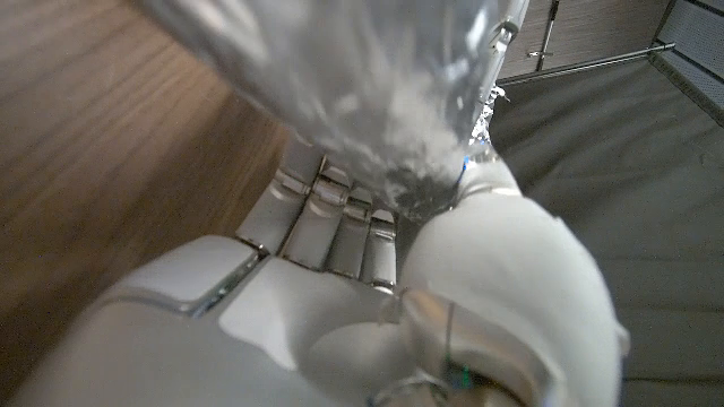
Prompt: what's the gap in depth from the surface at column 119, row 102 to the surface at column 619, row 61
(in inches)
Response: 27.4

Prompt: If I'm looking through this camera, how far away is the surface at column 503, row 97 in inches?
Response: 32.1

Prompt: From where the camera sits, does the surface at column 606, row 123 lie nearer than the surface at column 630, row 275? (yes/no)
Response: no

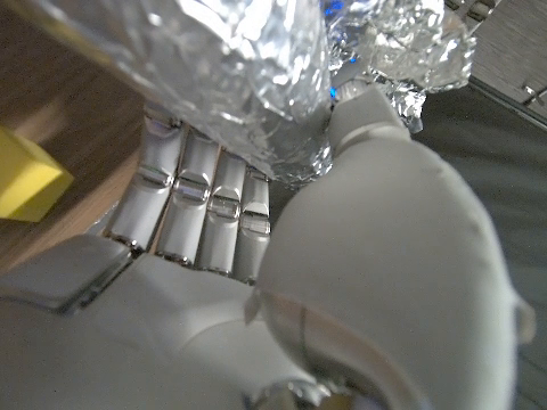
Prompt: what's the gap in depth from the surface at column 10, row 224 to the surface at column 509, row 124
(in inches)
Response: 28.5

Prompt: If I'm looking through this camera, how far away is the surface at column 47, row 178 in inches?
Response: 3.7

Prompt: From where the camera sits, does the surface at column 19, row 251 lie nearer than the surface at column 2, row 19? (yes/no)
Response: no

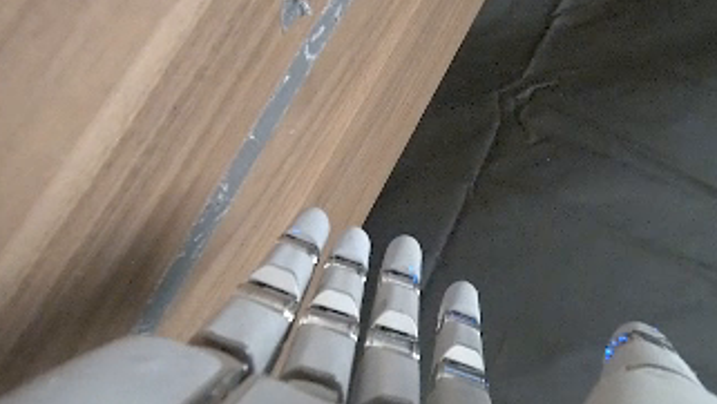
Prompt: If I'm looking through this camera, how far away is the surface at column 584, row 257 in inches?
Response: 19.0

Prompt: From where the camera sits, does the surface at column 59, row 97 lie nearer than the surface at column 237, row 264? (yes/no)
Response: yes

